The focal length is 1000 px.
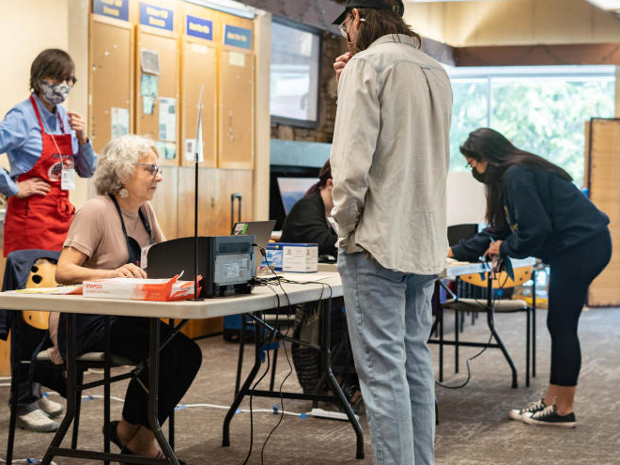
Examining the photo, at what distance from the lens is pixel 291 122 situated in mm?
9019

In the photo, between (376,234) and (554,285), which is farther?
(554,285)

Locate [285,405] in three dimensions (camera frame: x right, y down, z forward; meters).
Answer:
(-0.12, 0.86, 4.97)

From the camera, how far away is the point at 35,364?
138 inches

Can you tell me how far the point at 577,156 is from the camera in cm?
1181

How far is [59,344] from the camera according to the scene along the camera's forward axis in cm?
343

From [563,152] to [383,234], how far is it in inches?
372

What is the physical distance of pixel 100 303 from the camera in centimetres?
287

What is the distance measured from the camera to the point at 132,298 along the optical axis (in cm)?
290

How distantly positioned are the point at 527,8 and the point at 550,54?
0.66 metres

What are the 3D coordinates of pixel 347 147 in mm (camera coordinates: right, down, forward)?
(106, -245, 2877)

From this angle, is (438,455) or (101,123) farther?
(101,123)

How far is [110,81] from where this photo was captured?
239 inches

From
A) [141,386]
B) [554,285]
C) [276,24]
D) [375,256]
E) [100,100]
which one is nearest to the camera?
[375,256]

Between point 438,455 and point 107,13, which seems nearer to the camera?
point 438,455

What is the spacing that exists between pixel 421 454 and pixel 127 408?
1112 mm

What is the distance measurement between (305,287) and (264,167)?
4.44 metres

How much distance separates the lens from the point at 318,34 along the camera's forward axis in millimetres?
9339

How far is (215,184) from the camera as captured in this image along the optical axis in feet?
23.5

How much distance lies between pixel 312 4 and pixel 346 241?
550 cm

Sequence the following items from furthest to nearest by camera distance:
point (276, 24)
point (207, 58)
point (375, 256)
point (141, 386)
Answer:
point (276, 24) > point (207, 58) > point (141, 386) > point (375, 256)

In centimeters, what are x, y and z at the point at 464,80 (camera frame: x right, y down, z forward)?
(187, -184, 1219)

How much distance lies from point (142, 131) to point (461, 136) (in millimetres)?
6586
